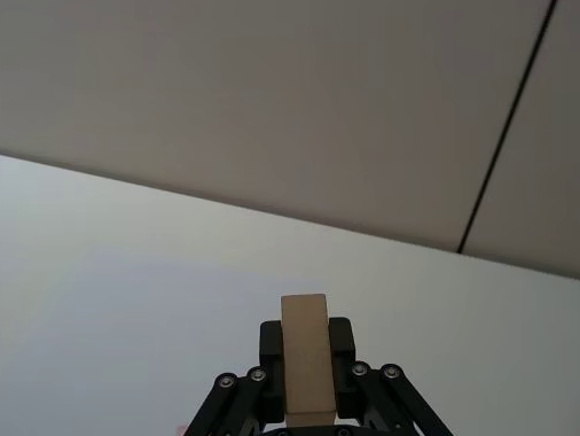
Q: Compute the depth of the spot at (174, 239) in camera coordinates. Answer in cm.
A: 42.5 centimetres
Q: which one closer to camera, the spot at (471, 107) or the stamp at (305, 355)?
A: the stamp at (305, 355)
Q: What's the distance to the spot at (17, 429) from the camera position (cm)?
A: 30.3 centimetres
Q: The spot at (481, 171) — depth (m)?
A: 0.408 metres
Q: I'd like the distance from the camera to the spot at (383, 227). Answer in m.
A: 0.465 metres
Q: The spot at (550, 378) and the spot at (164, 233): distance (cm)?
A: 35.7 centimetres
